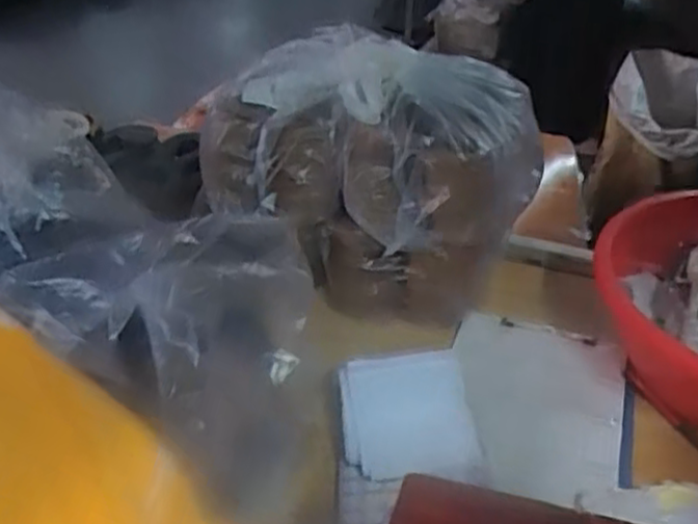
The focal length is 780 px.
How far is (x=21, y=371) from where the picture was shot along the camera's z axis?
0.261 meters

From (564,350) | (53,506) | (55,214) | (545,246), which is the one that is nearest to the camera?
(53,506)

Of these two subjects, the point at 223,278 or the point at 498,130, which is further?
the point at 498,130

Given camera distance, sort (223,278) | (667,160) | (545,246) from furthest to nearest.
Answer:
(667,160), (545,246), (223,278)

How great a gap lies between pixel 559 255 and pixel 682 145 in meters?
1.219

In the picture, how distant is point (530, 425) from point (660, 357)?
0.158 m

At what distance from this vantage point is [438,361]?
2.613 ft

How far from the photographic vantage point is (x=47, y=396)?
0.262 metres

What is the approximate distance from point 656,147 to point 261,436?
70.75 inches

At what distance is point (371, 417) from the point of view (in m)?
0.760

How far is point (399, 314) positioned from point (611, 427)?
0.289m

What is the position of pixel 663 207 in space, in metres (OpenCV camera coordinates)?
(0.398, -0.069, 0.973)

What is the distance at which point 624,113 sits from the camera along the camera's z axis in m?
2.267

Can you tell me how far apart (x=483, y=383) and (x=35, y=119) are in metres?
0.579

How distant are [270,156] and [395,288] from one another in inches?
8.55

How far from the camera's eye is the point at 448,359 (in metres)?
0.797

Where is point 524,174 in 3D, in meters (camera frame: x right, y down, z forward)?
(0.211, -0.106, 0.937)

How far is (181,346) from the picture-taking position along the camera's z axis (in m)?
0.606

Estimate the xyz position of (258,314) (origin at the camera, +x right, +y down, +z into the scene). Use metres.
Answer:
(-0.084, 0.049, 0.727)

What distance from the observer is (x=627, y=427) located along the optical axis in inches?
32.41

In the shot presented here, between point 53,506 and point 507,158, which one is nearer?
point 53,506

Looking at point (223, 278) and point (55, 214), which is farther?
point (55, 214)

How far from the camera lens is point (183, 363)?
609 millimetres
